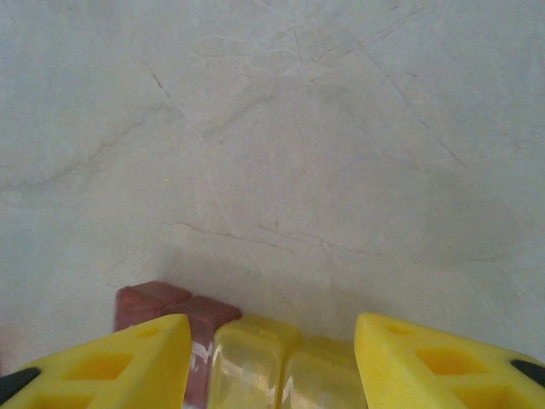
[request] how to center the jaws on the yellow plastic pill box at (x=254, y=345)? left or right, up or down, how much
Answer in inches. Leave out the unit. Positive means left and up.
[reply] [0.3, -1.0]
[request] For this image, determine the depth of the yellow plastic pill box at (x=254, y=345). Answer in inches. Leave out the unit.
[reply] 4.7
